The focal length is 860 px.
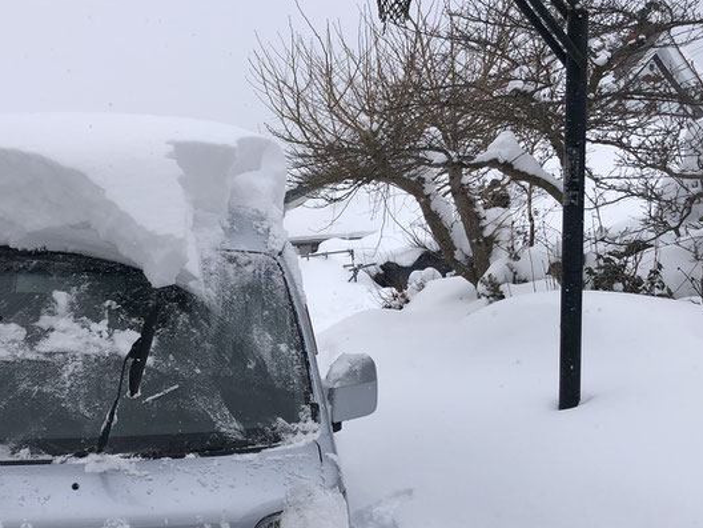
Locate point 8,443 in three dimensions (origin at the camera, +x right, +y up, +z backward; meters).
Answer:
(-1.01, -0.53, -2.51)

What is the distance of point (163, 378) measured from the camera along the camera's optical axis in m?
2.76

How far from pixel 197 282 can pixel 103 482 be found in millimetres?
796

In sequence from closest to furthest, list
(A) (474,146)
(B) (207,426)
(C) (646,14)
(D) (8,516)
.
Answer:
(D) (8,516), (B) (207,426), (C) (646,14), (A) (474,146)

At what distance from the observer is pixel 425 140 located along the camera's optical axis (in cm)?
997

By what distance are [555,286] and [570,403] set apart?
15.6ft

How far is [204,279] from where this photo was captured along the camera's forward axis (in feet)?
9.78

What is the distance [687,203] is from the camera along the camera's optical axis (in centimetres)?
856

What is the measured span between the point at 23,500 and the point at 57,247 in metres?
0.95

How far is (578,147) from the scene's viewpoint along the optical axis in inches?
214

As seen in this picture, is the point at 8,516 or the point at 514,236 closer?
the point at 8,516

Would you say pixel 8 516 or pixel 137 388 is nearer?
pixel 8 516

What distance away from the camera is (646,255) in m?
10.1

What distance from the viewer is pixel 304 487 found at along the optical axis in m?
2.43

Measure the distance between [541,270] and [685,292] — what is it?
168cm

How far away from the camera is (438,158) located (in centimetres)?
960

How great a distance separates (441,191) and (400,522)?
7.09 metres

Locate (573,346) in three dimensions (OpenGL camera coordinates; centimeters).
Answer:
(128, -47, -502)

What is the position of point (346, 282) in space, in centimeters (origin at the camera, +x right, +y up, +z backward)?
(-17, -62, -2969)

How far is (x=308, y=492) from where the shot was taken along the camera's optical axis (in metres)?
2.42

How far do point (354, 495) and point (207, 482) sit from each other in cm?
244

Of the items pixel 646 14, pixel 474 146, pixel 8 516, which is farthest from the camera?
pixel 474 146

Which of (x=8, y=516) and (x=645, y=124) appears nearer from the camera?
(x=8, y=516)
